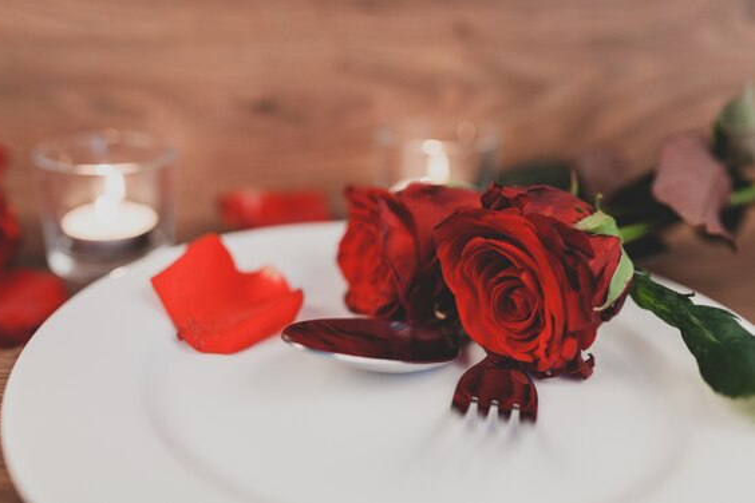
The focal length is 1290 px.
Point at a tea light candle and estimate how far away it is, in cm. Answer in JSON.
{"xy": [109, 214], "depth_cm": 51.6}
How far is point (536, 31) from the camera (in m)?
0.564
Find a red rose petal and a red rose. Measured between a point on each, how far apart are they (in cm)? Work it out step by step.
Red rose petal: pixel (224, 298), depth ≈ 45.7 cm
Red rose: pixel (529, 276), depth ≈ 39.1 cm
Gap across the image ≈ 9.9 cm
Depth gap = 45.7 - 39.1 = 6.6 cm
Total distance = √(gap across the image² + depth gap²) = √(9.9² + 6.6²) = 11.9 cm
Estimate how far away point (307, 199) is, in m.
0.574
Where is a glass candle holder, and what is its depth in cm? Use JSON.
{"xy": [103, 201], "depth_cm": 51.3}
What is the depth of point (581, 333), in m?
0.395
